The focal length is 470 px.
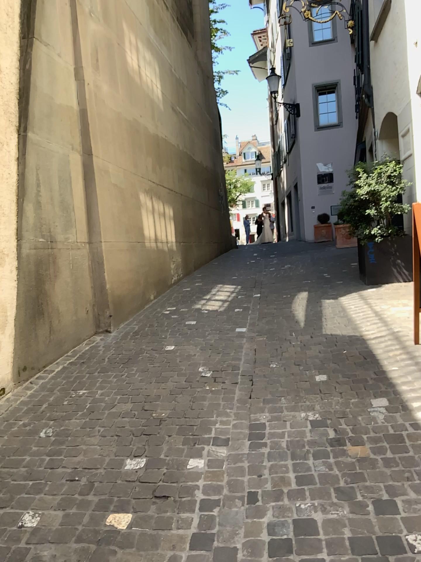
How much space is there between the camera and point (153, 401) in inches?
127

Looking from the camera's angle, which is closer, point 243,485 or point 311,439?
point 243,485

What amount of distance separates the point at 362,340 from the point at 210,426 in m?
1.78

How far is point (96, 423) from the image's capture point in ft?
9.72

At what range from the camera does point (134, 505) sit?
2.18 meters

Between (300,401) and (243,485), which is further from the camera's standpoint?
(300,401)

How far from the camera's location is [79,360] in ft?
13.6

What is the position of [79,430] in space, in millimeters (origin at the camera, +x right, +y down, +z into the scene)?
(-813, 925, 2891)

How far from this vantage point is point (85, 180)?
4.88 metres

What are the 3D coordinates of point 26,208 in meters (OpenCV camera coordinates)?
(-1.51, -0.58, 3.83)

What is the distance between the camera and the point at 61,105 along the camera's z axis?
14.8 feet

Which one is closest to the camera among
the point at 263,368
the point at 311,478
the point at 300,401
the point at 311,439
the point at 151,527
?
the point at 151,527

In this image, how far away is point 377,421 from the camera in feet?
8.75

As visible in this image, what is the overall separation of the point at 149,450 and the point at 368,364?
1766mm

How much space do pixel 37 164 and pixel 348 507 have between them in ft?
11.5

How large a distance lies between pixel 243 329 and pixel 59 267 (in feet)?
6.20

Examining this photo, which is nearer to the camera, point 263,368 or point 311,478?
point 311,478

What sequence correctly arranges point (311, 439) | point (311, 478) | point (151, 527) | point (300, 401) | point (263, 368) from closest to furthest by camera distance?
point (151, 527) → point (311, 478) → point (311, 439) → point (300, 401) → point (263, 368)

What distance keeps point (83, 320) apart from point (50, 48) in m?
2.59

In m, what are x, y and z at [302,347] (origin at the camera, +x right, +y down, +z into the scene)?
(0.79, 0.59, 4.10)

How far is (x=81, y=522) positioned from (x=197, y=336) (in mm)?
2673

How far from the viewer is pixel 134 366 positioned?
3.91 meters

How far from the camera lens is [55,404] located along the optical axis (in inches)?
129
